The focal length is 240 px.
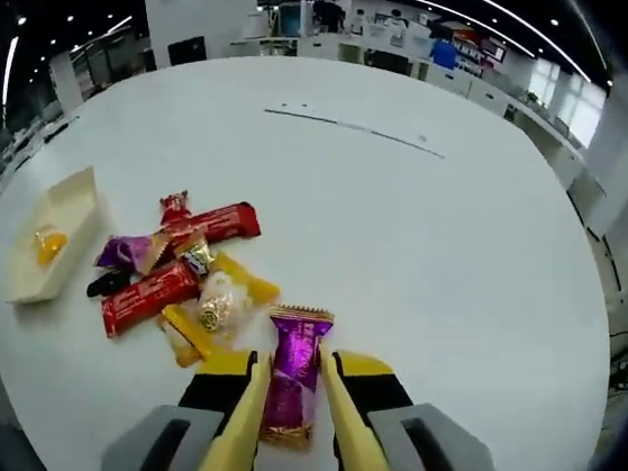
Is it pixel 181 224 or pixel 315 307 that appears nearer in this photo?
pixel 315 307

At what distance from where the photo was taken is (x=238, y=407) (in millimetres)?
58

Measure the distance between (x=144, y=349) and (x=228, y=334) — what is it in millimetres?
72

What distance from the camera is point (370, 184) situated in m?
0.24

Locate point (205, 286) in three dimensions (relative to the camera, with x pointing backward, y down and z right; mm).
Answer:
(-140, 32, -70)

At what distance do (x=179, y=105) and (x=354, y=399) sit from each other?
568 millimetres

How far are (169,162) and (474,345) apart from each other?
379 mm

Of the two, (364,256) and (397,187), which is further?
(397,187)

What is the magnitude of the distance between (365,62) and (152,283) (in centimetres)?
327.1

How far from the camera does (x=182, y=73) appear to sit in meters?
0.67

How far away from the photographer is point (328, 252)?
185mm

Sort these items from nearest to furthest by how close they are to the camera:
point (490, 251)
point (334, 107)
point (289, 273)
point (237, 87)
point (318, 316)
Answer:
point (318, 316) → point (289, 273) → point (490, 251) → point (334, 107) → point (237, 87)

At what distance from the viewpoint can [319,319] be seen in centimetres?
13.7

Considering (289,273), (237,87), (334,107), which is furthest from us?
(237,87)

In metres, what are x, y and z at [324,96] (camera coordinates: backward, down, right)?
(-0.413, -0.276, 0.024)

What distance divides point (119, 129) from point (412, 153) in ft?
1.88

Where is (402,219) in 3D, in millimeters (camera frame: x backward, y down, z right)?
(-212, -15, 83)

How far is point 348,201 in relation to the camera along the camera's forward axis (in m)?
0.22

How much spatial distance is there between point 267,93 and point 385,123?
0.24 m

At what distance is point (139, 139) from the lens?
1.003 feet

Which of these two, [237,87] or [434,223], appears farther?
[237,87]

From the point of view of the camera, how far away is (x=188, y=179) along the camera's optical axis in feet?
0.77

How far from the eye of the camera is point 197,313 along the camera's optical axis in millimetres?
128
